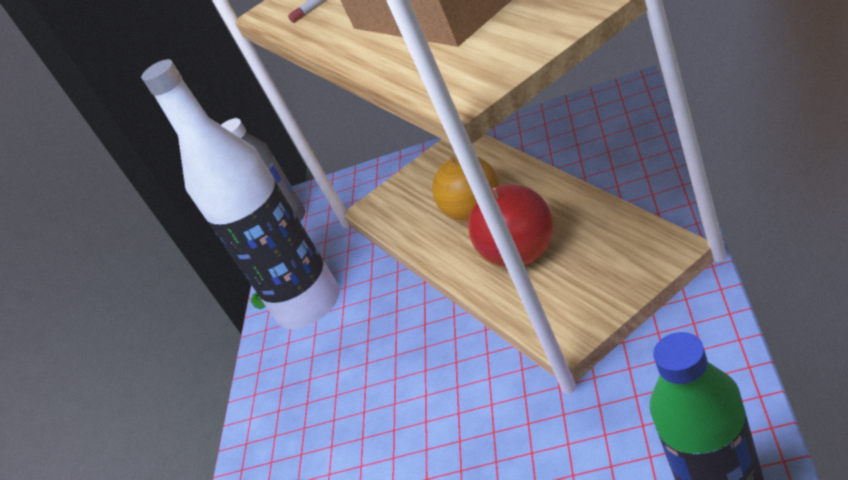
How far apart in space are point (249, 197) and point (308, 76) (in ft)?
8.01

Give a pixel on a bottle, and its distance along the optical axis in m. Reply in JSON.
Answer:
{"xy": [246, 208], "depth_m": 0.897}

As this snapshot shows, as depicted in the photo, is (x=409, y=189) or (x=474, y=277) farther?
(x=409, y=189)

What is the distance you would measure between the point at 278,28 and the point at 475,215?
25.0cm

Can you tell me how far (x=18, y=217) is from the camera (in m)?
3.31

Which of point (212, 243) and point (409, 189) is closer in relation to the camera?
point (409, 189)

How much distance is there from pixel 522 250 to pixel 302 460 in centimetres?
27.2

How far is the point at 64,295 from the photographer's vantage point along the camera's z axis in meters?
2.80

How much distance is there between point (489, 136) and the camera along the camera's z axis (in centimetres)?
109.3

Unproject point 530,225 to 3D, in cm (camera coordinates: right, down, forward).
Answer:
(9.6, -1.3, 86.3)

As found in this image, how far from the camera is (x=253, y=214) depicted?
90.3 centimetres

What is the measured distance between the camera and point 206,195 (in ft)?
2.90

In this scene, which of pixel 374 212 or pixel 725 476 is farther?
pixel 374 212

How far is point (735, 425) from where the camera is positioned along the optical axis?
0.59 m

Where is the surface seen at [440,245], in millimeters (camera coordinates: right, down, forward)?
(17, 6, 979)

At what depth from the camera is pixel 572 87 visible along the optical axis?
260.1cm

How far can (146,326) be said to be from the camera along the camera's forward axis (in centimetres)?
252.5

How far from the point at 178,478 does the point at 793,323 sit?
4.235 ft
